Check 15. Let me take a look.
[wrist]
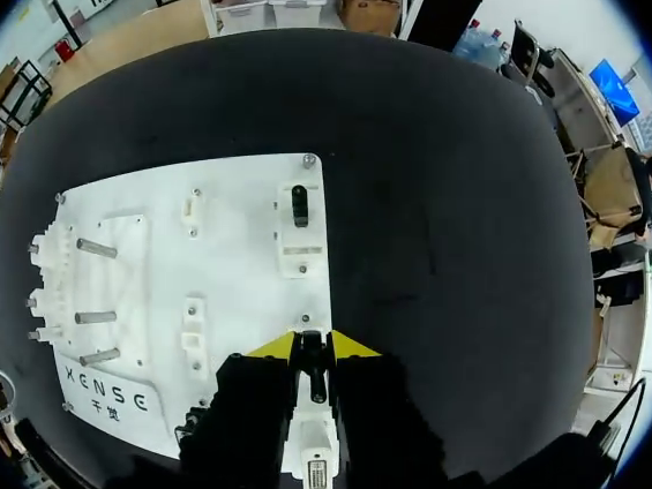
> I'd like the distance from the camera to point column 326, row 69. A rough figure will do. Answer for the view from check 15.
Roughly 0.21 metres.
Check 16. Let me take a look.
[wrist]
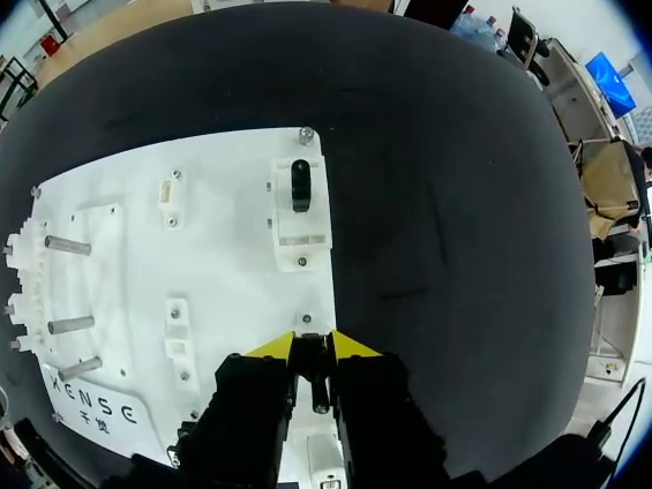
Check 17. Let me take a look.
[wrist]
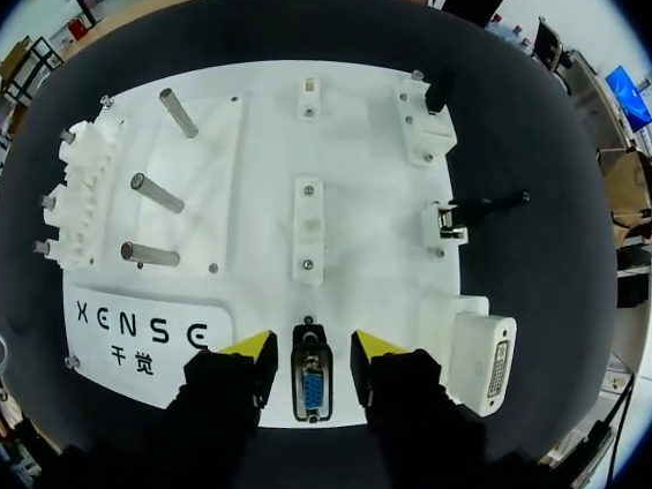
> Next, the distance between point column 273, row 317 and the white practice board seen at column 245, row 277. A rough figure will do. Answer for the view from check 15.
Around 0.03 metres, point to point.
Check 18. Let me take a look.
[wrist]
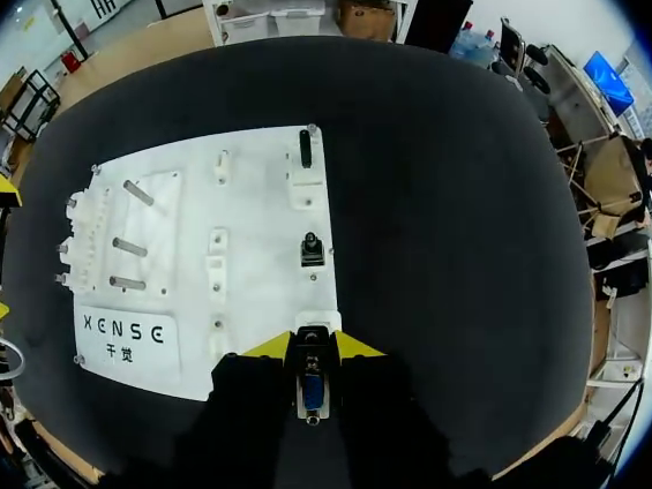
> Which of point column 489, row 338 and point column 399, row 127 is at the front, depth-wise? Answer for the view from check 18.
The closer one is point column 489, row 338.
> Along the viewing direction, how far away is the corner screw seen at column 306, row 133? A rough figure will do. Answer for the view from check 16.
That's 0.14 metres.
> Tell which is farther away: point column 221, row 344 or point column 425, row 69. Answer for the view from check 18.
That's point column 425, row 69.
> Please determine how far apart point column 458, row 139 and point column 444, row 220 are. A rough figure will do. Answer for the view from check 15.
I'd say 0.10 metres.
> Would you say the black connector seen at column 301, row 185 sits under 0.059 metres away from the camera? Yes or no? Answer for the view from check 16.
no
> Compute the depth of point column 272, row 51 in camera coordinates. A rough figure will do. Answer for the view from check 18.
It's 0.27 metres away.
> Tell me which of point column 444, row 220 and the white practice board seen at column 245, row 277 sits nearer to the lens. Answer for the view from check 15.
It's the white practice board seen at column 245, row 277.
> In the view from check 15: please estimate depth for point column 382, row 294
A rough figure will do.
About 0.17 metres.
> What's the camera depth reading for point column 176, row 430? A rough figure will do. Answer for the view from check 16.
Depth: 0.11 metres.
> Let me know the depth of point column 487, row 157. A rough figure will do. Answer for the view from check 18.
I'd say 0.25 metres.
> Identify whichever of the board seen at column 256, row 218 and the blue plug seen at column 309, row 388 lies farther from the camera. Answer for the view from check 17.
The board is the farther one.
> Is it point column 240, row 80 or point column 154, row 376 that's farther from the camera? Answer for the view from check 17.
That would be point column 240, row 80.
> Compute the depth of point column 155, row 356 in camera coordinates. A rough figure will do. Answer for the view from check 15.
0.14 metres or so.
